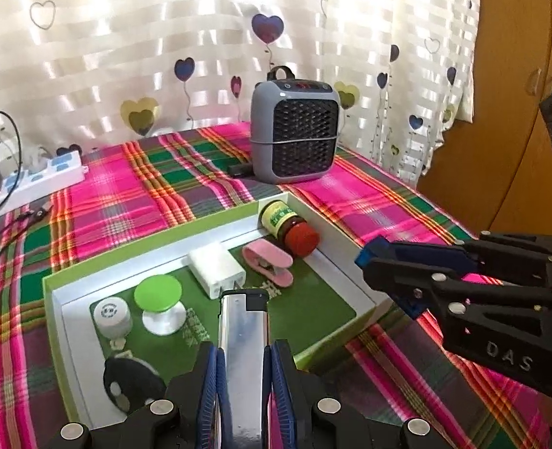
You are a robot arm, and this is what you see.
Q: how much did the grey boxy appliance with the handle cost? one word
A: Unknown
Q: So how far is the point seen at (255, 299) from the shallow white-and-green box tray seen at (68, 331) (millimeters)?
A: 160 millimetres
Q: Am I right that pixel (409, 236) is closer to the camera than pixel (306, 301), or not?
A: No
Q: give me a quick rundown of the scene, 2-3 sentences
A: A black gripper is holding a shiny silver object with a dark top over a table with a bright plaid cloth. A shallow white-and-green tray holds a red-capped bottle, a pink item, a white block and a few other small things. Behind it are a grey appliance with a handle, a white power strip and a pale curtain with hearts.
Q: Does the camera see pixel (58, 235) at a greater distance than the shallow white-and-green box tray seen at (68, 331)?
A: Yes
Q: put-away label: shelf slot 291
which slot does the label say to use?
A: Shelf slot 291
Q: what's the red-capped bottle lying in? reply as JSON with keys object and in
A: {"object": "red-capped bottle", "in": "white-and-green tray"}
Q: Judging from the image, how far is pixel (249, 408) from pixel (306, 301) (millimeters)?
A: 142 millimetres
